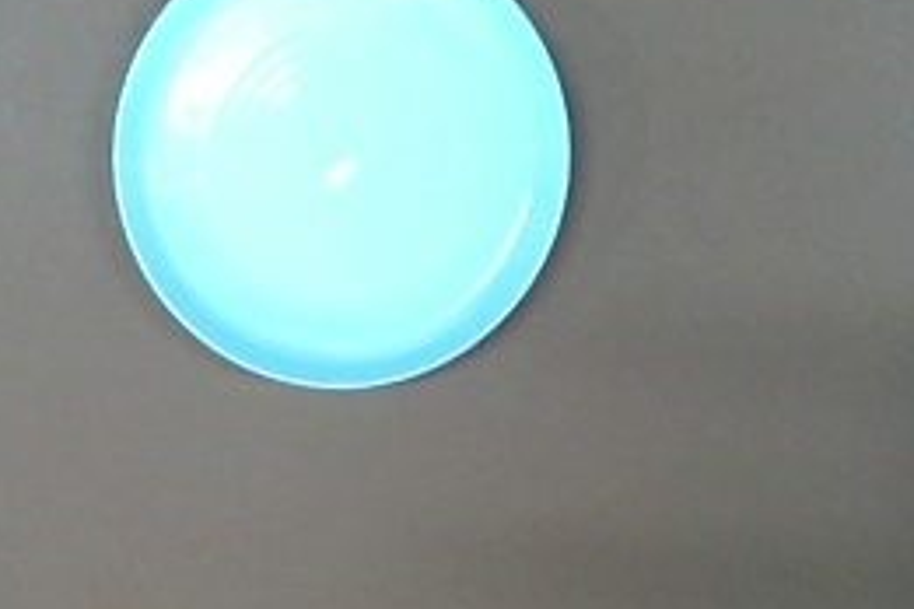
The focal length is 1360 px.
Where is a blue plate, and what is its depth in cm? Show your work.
Location: (344, 145)
Opposite edges: (117, 155), (569, 155)
Apparent size = 569 - 117 = 452 px
Real size ≈ 18.4 cm
Distance = focal length * real size / apparent size = 1360 * 18.4 / 452 = 55.4 cm
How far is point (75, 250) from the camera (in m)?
0.58
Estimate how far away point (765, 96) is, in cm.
54.8
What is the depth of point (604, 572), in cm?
59.6
